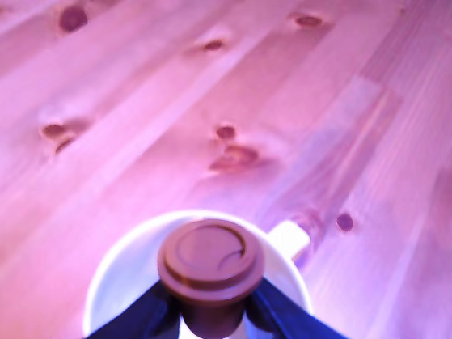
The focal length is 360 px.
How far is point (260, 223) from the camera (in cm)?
24.2
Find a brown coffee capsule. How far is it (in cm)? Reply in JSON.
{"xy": [210, 260], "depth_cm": 9.5}
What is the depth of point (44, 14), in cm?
34.4
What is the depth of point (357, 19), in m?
0.375
